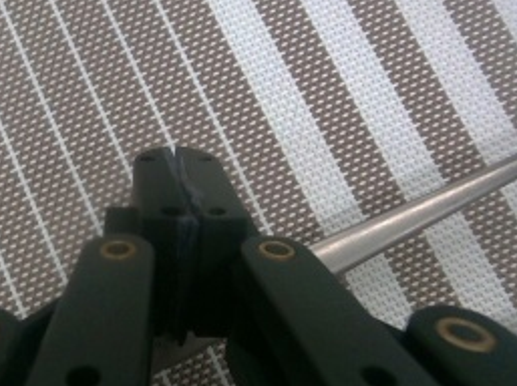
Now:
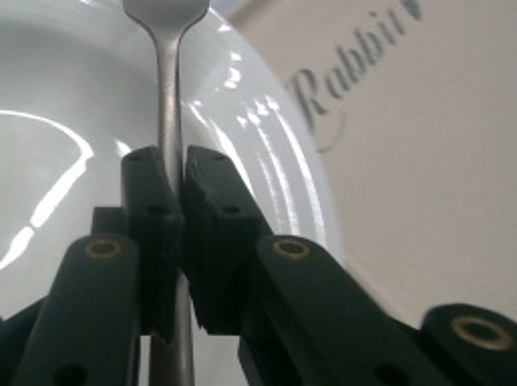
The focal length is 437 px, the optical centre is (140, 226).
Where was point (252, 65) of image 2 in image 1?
out of view
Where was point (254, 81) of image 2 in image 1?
out of view
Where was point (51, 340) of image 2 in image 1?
on the gripper
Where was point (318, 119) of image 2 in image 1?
out of view
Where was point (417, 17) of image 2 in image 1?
out of view
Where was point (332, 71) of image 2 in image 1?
out of view
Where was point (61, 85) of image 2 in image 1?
out of view
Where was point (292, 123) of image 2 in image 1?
out of view
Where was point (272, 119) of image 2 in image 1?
out of view
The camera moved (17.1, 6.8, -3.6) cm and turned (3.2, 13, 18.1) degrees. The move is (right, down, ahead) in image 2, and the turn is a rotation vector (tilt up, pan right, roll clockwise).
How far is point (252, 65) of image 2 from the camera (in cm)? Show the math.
Same point in image 1: out of view, so can't triangulate
Depth ≈ 14.4 cm
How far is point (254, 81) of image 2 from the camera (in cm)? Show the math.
Same point in image 1: out of view, so can't triangulate
Depth ≈ 14.4 cm
